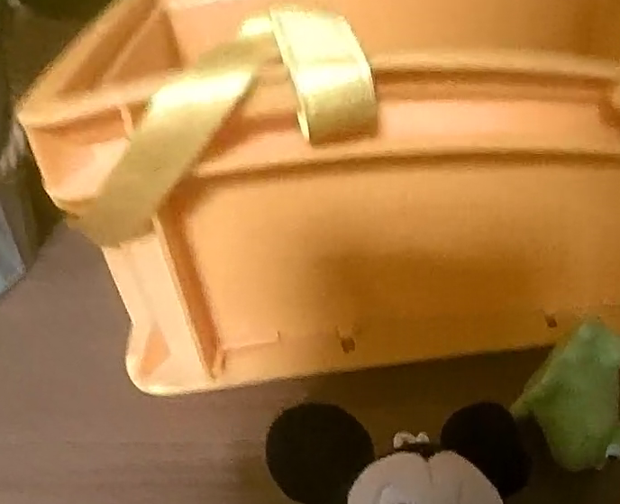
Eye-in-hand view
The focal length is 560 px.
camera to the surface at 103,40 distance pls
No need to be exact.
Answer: Around 21 cm
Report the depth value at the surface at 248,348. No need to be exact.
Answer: Around 23 cm
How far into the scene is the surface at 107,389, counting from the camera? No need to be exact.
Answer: Around 25 cm
